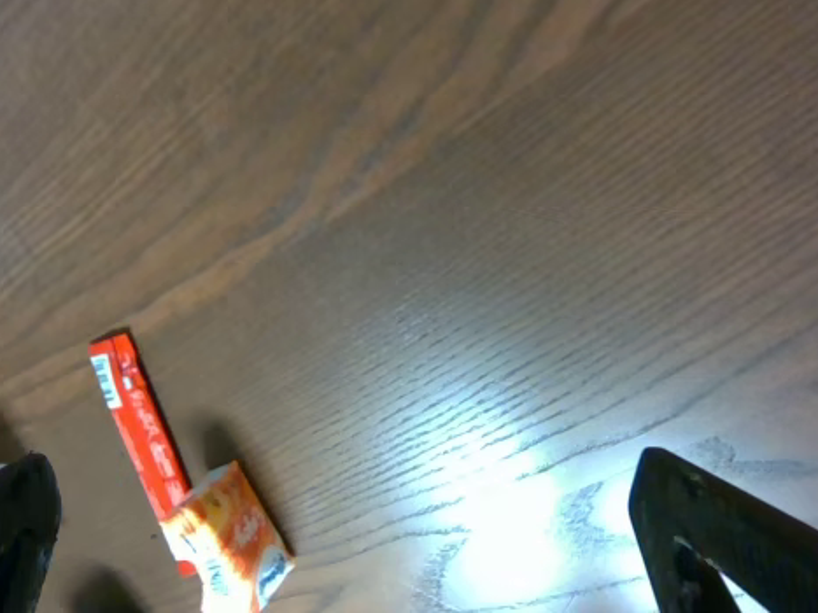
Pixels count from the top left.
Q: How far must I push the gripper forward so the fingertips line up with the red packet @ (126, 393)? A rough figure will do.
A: 21 cm.
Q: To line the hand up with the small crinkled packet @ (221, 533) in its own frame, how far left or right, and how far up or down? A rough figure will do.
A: Left: 6 cm and down: 17 cm.
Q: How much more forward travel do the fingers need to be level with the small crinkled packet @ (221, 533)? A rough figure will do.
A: 15 cm.
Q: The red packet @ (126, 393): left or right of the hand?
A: Left.
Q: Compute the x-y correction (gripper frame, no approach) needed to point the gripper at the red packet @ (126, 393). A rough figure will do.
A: Left: 13 cm and down: 12 cm.
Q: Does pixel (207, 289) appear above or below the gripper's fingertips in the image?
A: Above.
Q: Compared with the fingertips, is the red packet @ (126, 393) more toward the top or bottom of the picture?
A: Top.
